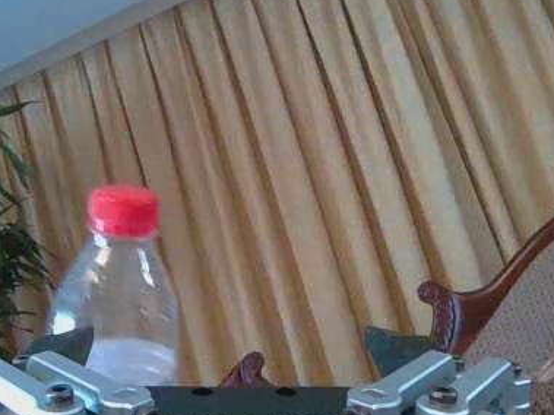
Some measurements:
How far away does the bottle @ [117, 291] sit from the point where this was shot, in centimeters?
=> approximately 26.7 cm
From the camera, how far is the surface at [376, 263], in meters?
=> approximately 2.186 m
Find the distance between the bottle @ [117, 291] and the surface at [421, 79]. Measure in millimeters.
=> approximately 2045 mm
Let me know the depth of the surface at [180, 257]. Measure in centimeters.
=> approximately 239.0 cm
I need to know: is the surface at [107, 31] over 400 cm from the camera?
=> no
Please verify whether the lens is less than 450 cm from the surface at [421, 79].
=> yes
